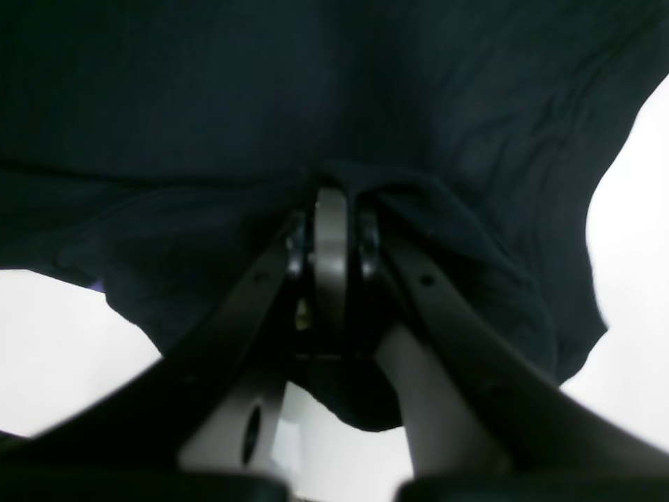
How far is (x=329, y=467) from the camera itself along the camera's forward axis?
221 mm

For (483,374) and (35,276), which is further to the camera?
(35,276)

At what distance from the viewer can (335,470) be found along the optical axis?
0.727 feet

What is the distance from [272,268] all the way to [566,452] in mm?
64

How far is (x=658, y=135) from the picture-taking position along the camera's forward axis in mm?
178

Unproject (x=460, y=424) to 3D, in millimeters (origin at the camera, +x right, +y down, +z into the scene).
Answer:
(19, 27, 58)

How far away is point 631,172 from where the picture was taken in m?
0.18

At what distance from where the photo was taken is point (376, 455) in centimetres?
21.8

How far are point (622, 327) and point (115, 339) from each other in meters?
0.28

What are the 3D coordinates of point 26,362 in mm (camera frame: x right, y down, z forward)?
(-180, 65, 224)

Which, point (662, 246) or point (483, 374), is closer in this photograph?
point (483, 374)

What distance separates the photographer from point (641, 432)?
0.667 ft

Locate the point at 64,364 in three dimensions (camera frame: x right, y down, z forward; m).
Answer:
(-0.156, 0.066, 0.223)

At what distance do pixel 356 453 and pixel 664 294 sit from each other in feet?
0.60

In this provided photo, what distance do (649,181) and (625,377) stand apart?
103 mm

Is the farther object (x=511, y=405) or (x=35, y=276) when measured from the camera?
(x=35, y=276)

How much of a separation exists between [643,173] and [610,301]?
6.5cm

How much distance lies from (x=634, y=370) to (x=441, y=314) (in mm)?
194

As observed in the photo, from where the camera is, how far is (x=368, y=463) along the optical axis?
219 millimetres

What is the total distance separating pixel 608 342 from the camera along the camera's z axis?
19.7 centimetres

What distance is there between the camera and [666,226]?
7.26 inches
